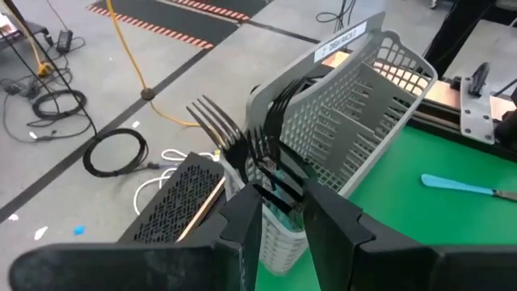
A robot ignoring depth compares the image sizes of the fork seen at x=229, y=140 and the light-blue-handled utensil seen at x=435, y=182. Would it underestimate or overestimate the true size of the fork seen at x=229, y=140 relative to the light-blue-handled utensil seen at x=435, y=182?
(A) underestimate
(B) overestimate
B
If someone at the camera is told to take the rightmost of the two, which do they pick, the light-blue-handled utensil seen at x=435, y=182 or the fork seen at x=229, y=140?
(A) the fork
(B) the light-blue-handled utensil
B
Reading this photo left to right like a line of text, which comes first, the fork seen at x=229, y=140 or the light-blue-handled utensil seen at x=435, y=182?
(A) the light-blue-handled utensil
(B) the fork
B
